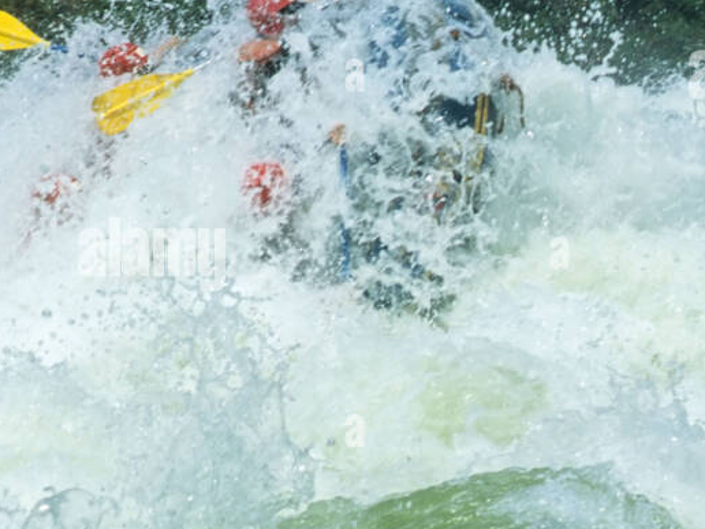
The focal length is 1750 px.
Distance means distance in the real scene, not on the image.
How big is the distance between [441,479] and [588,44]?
78.0 ft

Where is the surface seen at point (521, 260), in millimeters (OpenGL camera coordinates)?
(752, 17, -8033)

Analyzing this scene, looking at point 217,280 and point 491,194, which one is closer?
point 217,280

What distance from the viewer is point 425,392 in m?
6.08

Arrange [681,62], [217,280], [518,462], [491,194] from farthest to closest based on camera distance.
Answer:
[681,62] > [491,194] > [217,280] > [518,462]

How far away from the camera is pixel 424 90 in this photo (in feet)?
24.2

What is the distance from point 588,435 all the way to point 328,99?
2.18 m

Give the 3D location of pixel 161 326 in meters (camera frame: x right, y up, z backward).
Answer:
(-0.65, -0.21, -5.98)

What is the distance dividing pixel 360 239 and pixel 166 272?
2.88ft

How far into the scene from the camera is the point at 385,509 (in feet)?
17.4

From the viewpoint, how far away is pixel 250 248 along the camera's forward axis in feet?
23.0

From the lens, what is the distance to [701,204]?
28.1 ft

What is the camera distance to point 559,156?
8.59m

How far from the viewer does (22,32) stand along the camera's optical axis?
28.7 feet

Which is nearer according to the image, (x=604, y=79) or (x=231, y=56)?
(x=231, y=56)

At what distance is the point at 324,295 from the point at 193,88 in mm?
1079

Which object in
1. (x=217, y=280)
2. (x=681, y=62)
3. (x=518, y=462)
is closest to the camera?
(x=518, y=462)

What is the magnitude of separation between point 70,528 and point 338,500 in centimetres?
100

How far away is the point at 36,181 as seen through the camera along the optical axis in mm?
7104

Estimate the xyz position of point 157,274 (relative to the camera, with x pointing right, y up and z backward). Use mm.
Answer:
(-727, -35, -6540)

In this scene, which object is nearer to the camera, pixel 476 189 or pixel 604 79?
pixel 476 189

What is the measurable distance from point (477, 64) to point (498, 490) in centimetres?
279

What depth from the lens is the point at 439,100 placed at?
7406 millimetres
